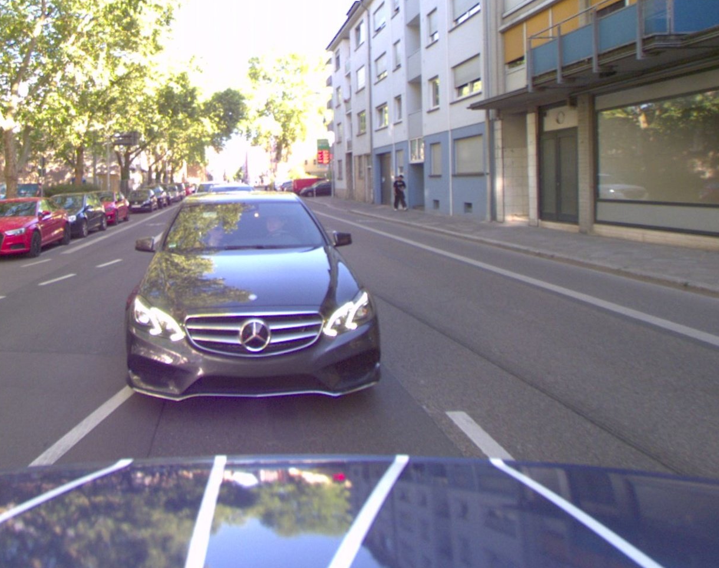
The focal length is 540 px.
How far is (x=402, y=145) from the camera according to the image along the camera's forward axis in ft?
90.9

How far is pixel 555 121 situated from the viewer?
15.7 meters

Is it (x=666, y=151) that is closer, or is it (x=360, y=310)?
(x=360, y=310)

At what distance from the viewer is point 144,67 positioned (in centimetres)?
2755

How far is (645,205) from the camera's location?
13.2 m

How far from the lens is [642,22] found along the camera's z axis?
10243 millimetres

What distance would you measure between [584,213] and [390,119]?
1639cm

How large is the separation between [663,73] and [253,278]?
11.1 meters

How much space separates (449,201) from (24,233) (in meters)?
16.2

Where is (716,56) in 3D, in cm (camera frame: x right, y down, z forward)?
(594, -402, 1059)

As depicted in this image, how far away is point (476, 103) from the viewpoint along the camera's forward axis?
19.5m

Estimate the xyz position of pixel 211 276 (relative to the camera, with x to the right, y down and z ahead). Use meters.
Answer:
(-1.21, -0.04, 4.26)

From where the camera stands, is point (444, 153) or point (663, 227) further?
point (444, 153)

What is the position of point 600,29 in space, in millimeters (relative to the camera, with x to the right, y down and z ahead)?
(4500, -4974, 11211)

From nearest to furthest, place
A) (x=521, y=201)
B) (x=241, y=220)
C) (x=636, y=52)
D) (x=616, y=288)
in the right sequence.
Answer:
(x=241, y=220) → (x=616, y=288) → (x=636, y=52) → (x=521, y=201)

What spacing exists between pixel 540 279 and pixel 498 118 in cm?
950

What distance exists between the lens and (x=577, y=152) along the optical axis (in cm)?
1492

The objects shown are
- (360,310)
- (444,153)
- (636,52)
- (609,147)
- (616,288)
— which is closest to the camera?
(360,310)

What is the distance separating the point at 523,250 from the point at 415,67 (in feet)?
48.6

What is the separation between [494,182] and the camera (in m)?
18.9

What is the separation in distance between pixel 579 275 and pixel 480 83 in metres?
13.5

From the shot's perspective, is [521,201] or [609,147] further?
[521,201]

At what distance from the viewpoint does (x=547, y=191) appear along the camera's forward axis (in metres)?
16.4
